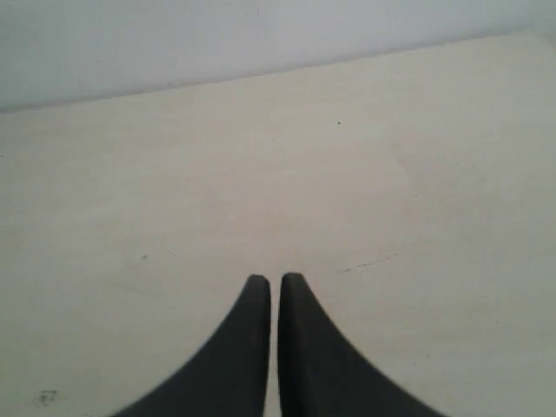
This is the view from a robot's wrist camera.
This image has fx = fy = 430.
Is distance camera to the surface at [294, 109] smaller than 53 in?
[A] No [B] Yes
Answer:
[B] Yes
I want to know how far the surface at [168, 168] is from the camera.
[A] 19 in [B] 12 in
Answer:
[A] 19 in
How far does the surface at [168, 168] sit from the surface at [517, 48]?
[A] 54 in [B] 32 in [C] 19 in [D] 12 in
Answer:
[C] 19 in
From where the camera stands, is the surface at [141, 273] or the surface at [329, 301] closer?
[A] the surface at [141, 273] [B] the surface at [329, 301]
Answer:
[B] the surface at [329, 301]
